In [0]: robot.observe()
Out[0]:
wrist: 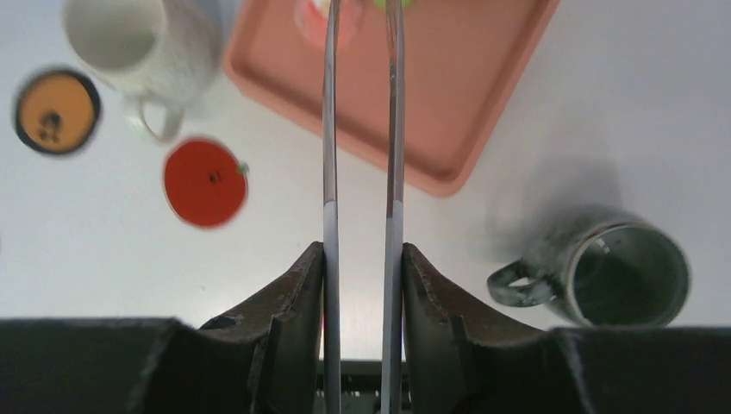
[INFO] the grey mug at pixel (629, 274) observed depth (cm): 30.1
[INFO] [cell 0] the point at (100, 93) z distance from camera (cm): 35.3
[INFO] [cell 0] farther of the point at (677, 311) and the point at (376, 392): point at (376, 392)
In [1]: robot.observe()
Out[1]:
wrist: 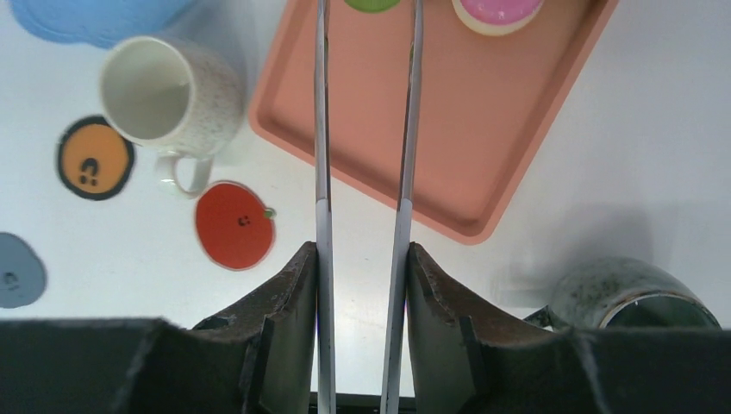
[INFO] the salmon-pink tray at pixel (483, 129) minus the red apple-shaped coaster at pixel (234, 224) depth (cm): -5.2
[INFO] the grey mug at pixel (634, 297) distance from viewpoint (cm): 24.0
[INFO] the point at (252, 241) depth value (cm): 36.3
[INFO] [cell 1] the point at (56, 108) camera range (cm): 37.4
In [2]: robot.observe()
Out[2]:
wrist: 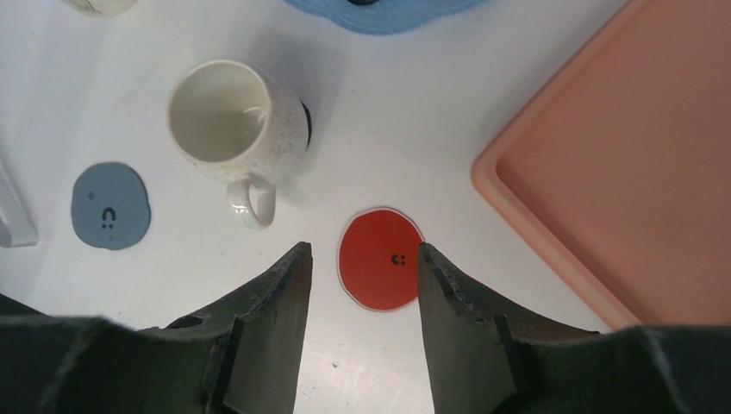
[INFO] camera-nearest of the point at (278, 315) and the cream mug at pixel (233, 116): point at (278, 315)
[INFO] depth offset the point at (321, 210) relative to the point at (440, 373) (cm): 22.8
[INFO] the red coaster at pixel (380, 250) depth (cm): 32.3
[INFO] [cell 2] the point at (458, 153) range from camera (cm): 32.0
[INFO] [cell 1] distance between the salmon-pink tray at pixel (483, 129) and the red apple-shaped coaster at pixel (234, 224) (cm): 24.7
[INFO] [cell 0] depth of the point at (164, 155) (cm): 35.3
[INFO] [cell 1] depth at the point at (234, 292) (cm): 37.3
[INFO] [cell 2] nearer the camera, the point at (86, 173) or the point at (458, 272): point at (458, 272)
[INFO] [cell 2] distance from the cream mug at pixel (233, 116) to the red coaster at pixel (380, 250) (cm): 17.4
